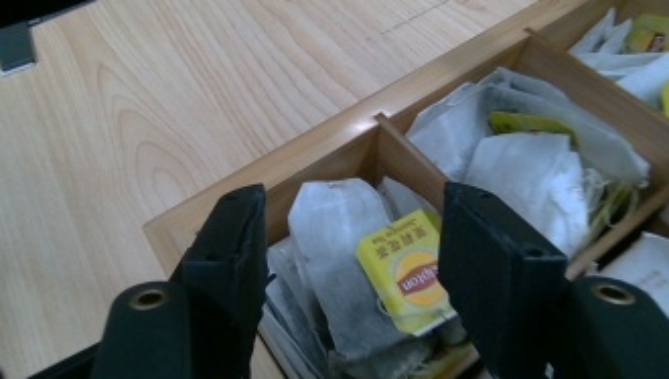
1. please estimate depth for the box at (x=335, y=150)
13.7 centimetres
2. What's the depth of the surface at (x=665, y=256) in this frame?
12.4 centimetres
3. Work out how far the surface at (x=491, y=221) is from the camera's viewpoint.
8.0 centimetres
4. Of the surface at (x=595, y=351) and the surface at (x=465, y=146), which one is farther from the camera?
the surface at (x=465, y=146)
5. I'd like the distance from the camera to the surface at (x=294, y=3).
29.6 centimetres
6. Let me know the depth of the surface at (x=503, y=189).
13.9 centimetres
